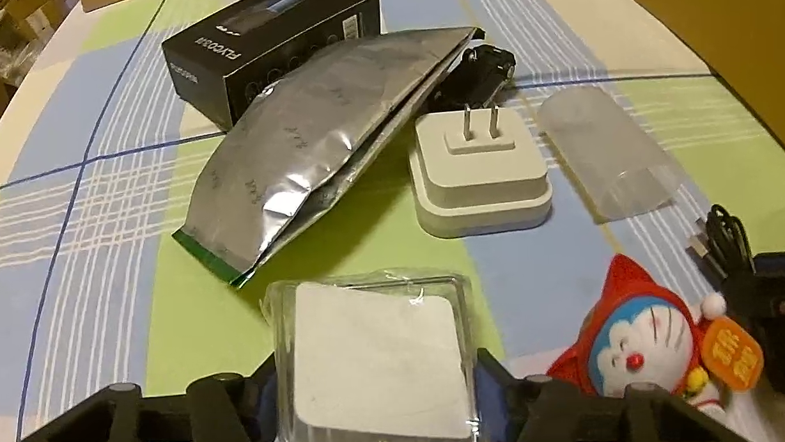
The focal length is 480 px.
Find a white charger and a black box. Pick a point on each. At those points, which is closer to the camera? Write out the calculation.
White charger: pixel (478, 165), depth ~ 20.8 cm
Black box: pixel (257, 39), depth ~ 25.7 cm
Depths: 20.8 < 25.7
Closer: white charger
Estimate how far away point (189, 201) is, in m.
0.229
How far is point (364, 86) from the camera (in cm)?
21.7
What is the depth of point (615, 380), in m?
0.136
